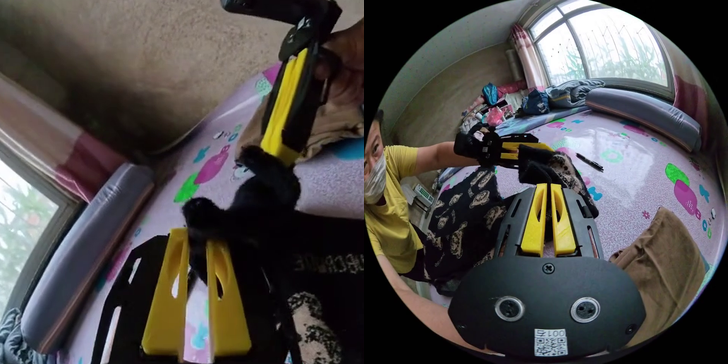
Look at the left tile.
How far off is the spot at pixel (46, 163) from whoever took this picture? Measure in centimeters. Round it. 86 centimeters
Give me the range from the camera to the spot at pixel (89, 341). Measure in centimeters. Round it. 41 centimeters
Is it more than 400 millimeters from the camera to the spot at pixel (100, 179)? yes
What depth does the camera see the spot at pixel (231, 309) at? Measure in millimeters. 63 millimeters
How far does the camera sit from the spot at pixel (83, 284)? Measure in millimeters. 634 millimeters
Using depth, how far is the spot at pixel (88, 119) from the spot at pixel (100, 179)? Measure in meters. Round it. 0.43 meters
